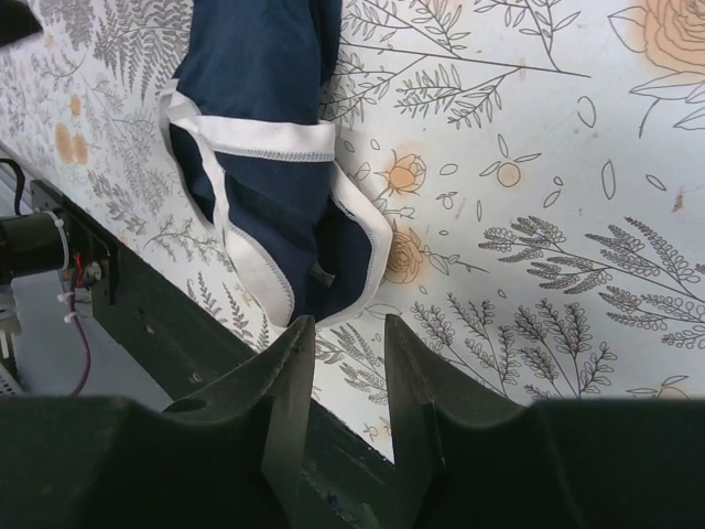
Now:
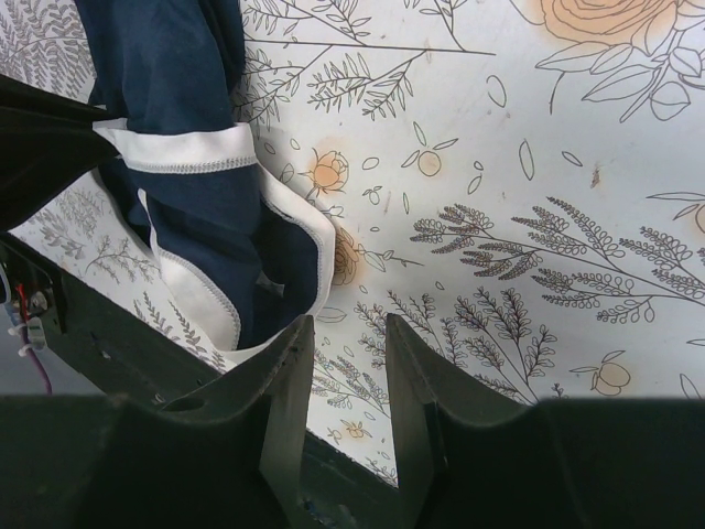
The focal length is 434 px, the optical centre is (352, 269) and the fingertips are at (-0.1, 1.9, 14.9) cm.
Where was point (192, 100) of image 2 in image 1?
[290, 94]
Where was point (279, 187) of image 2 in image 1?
[347, 185]
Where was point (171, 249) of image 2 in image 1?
[241, 226]
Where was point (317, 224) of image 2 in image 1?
[376, 224]
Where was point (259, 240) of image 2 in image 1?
[319, 232]
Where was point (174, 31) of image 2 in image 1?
[283, 29]
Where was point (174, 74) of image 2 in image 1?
[277, 68]
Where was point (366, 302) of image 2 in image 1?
[424, 303]
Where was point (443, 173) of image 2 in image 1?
[521, 185]
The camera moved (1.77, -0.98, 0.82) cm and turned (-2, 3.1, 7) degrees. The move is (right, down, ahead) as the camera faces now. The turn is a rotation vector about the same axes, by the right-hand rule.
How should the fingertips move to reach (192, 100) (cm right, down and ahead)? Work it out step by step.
Same point in image 1: (290, 94)
Lens distortion: small
Without the rotation = (290, 94) rotated by (2, -3.1, -7) degrees = (242, 85)
Disparity in x = 242 − 192 = 50 px
Pixels from centre = 242 − 352 = -110 px
Depth = (focal length × move right − pixels from centre × move ahead) / disparity = (434 × 1.77 − (-110) × 0.82) / 50 = (768.18 − (-90.2)) / 50 = 858.38 / 50 = 17.2 cm
Right of the camera = (x − centre x) × depth / focal length = (192 − 352) × 17.2 / 434 = -6.3 cm
Down from the camera = (y − centre y) × depth / focal length = (100 − 269) × 17.2 / 434 = -6.7 cm
From the fingertips = (right, down, depth) − fingertips = (-6.3, -6.7, 17.2) − (-0.1, 1.9, 14.9) = (-6.2, -8.6, 2.3) cm
Between the fingers? no
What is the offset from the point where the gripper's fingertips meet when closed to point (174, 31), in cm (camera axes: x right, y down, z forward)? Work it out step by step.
Same point in image 1: (283, 29)
Lens distortion: small
Without the rotation = (283, 29) rotated by (2, -3.1, -7) degrees = (226, 18)
Disparity in x = 226 − 174 = 52 px
Pixels from centre = 226 − 352 = -126 px
Depth = (focal length × move right − pixels from centre × move ahead) / disparity = (434 × 1.77 − (-126) × 0.82) / 52 = (768.18 − (-103.32)) / 52 = 871.5 / 52 = 16.8 cm
Right of the camera = (x − centre x) × depth / focal length = (174 − 352) × 16.8 / 434 = -6.9 cm
Down from the camera = (y − centre y) × depth / focal length = (31 − 269) × 16.8 / 434 = -9.2 cm
From the fingertips = (right, down, depth) − fingertips = (-6.9, -9.2, 16.8) − (-0.1, 1.9, 14.9) = (-6.8, -11.1, 1.9) cm
Between the fingers? no
